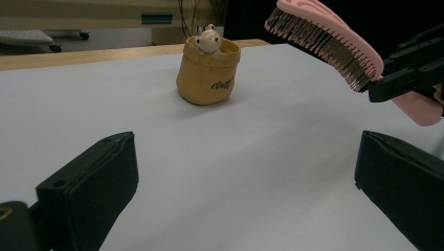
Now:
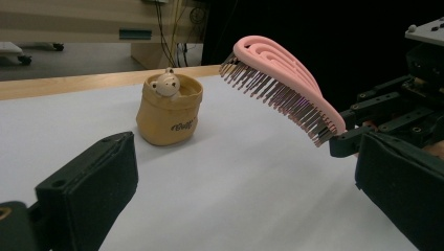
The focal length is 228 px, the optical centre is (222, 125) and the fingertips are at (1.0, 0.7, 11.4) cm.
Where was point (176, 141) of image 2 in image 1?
[215, 101]
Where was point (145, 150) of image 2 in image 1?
[185, 108]
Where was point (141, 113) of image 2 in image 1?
[182, 74]
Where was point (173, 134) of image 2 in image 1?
[213, 93]
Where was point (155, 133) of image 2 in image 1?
[196, 91]
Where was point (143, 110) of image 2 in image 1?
[184, 70]
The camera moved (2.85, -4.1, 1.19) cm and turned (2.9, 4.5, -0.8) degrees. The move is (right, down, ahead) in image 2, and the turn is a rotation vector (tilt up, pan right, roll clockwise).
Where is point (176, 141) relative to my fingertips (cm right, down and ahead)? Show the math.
Match in image 1: (215, 101)
Lens distortion: small
With the camera's turn undone = (215, 101) rotated by (-2.9, -4.5, 0.8) degrees = (197, 112)
Shift in y = 112 - 141 = -29 px
Pixels from centre = 112 - 125 = -13 px
Depth = (focal length × move down - pixels from centre × move ahead) / shift = (228 × (-4.1) - (-13) × 1.19) / (-29) = (-934.8 - (-15.47)) / (-29) = -919.33 / (-29) = 31.7 cm
Right of the camera = (x - centre x) × depth / focal length = (176 - 222) × 31.7 / 228 = -6.4 cm
Down from the camera = (y - centre y) × depth / focal length = (141 - 125) × 31.7 / 228 = 2.2 cm
From the fingertips = (right, down, depth) - fingertips = (-6.4, 2.2, 31.7) - (1.0, 0.7, 11.4) = (-7.4, 1.5, 20.3) cm
Would closing now pinch that exact spot? no
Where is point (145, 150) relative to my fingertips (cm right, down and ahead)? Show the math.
Match in image 1: (185, 108)
Lens distortion: small
With the camera's turn undone = (185, 108) rotated by (-2.9, -4.5, 0.8) degrees = (167, 119)
Shift in y = 119 - 150 = -31 px
Pixels from centre = 119 - 125 = -6 px
Depth = (focal length × move down - pixels from centre × move ahead) / shift = (228 × (-4.1) - (-6) × 1.19) / (-31) = (-934.8 - (-7.14)) / (-31) = -927.66 / (-31) = 29.9 cm
Right of the camera = (x - centre x) × depth / focal length = (145 - 222) × 29.9 / 228 = -10.1 cm
Down from the camera = (y - centre y) × depth / focal length = (150 - 125) × 29.9 / 228 = 3.3 cm
From the fingertips = (right, down, depth) - fingertips = (-10.1, 3.3, 29.9) - (1.0, 0.7, 11.4) = (-11.1, 2.6, 18.5) cm
Would closing now pinch that exact spot? no
